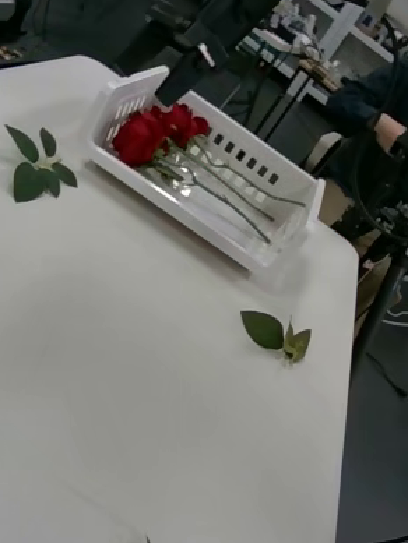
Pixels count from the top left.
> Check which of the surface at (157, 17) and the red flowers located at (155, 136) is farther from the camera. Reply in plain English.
From the camera's viewpoint, the farther of the surface at (157, 17) and the red flowers located at (155, 136) is the red flowers located at (155, 136).
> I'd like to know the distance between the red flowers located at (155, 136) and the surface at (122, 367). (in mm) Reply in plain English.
The red flowers located at (155, 136) and the surface at (122, 367) are 476 millimetres apart.
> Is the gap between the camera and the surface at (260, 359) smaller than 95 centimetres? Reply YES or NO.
YES
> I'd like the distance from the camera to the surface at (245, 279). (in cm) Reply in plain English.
The distance from the camera to the surface at (245, 279) is 84.4 centimetres.
